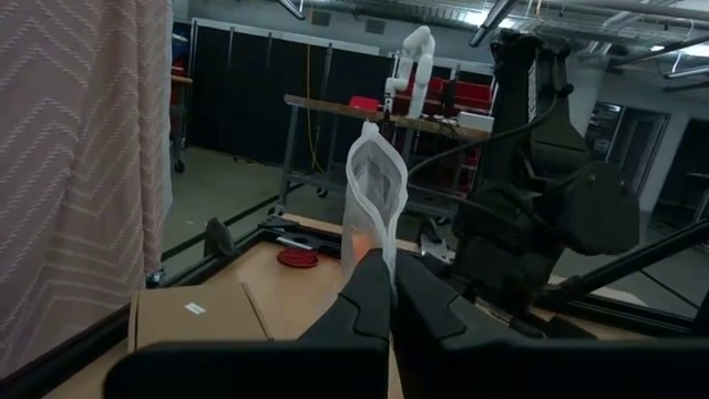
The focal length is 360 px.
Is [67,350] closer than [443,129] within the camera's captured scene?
Yes

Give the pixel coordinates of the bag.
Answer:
(374, 194)

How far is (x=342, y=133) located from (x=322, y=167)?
0.405 meters

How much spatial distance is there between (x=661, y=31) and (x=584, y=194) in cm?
535.5

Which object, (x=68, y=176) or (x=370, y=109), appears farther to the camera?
(x=370, y=109)

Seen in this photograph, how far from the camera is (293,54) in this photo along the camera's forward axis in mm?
4295

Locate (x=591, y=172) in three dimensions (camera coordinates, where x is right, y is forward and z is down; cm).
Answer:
(20.3, 30.7, -2.6)

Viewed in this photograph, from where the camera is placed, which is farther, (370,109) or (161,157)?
(370,109)

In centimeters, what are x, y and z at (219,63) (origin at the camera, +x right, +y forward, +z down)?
(-170.3, 443.4, -172.9)

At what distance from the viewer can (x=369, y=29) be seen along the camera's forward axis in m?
4.802

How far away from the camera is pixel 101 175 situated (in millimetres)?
1001

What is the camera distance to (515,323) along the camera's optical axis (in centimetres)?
33.5

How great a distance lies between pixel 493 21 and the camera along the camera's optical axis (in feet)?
14.202

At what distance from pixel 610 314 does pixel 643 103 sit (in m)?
5.543

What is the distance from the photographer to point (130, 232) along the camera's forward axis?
108.2 cm

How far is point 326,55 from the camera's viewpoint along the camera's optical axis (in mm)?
4268

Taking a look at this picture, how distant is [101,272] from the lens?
1050 mm

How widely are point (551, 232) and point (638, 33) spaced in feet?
17.237
